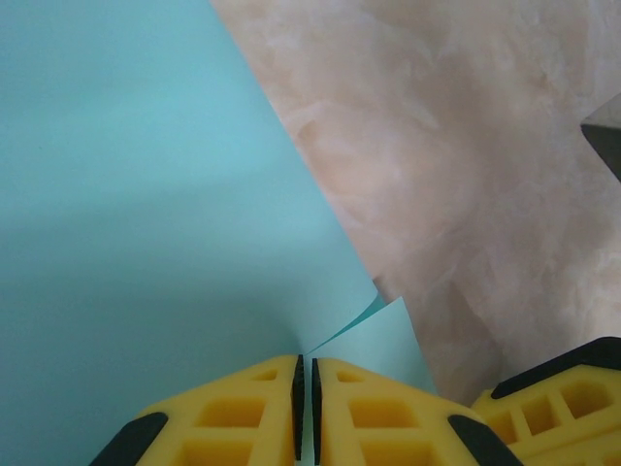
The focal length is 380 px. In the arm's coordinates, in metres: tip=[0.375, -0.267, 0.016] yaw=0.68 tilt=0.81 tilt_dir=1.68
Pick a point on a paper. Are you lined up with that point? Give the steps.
Paper: pixel (178, 252)
Where the gripper would land if lowered straight down: (299, 373)
Error right in the picture ~ -0.032 m
Error up in the picture ~ 0.029 m
Picture right, in the arm's axes = (cos(yaw), sin(yaw)) = (cos(0.68), sin(0.68)) = (0.778, 0.629)
Picture up, in the arm's axes = (-sin(yaw), cos(yaw)) = (-0.629, 0.778)
Move = error right * picture right + error up * picture up = -0.032 * (0.778, 0.629) + 0.029 * (-0.629, 0.778) = (-0.043, 0.002) m
Target = tip + move = (0.375, -0.267) + (-0.043, 0.002) = (0.332, -0.265) m
Length of the move = sqrt((-0.043)**2 + 0.002**2) = 0.043 m
Lined up (within 0.02 m)? 0.043 >= 0.02, so no
